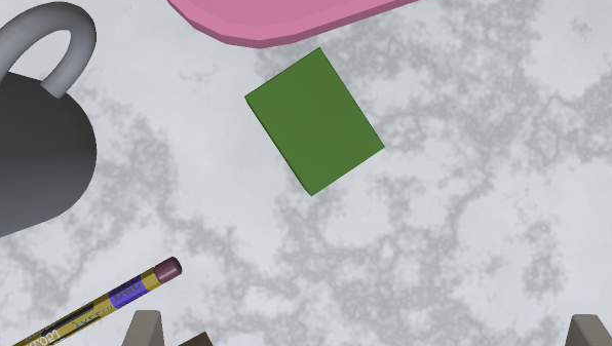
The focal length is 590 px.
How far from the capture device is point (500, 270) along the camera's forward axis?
29.7 centimetres

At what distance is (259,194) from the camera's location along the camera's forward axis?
286 millimetres

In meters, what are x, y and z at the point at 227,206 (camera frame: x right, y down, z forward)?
(-0.038, 0.016, 0.286)

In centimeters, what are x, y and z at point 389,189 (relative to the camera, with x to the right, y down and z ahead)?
(4.1, 0.8, 29.1)

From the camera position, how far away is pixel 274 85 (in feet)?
0.784

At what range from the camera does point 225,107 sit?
28.3 cm

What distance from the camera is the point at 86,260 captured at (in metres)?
0.282

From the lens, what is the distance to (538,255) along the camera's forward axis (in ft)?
0.977

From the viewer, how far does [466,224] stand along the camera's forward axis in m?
0.294

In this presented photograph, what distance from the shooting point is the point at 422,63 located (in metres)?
0.289

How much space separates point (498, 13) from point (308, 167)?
0.428 ft
